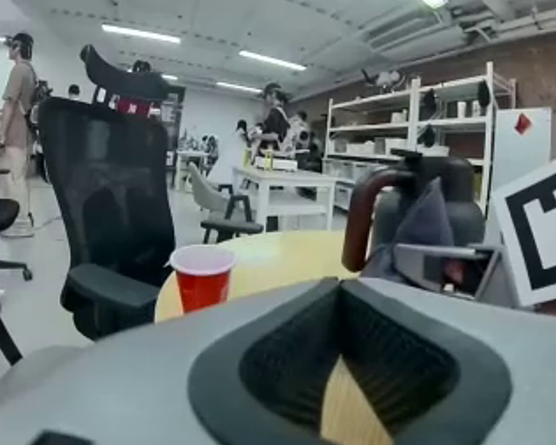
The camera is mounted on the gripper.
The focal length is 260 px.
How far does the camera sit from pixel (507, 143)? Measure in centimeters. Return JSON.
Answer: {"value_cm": 175.4}
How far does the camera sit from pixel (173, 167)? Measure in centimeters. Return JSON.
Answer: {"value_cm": 526.2}
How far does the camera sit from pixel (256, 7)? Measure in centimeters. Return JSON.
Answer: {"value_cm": 292.7}
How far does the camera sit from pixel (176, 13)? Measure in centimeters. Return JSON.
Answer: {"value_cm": 329.0}
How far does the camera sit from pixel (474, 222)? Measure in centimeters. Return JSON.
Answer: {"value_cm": 23.6}
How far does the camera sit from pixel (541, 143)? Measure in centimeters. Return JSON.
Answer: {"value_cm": 148.1}
